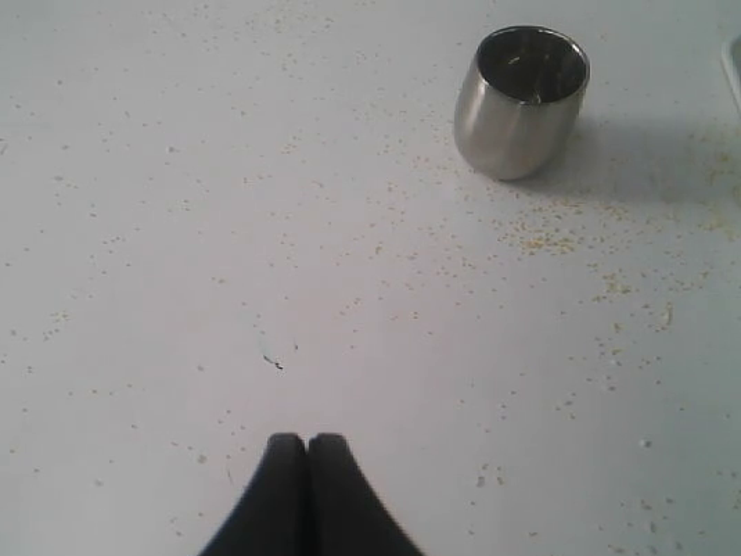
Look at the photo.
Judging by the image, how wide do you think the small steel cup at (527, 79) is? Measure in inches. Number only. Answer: 2.7
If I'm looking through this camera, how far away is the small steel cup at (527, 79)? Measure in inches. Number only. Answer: 17.5
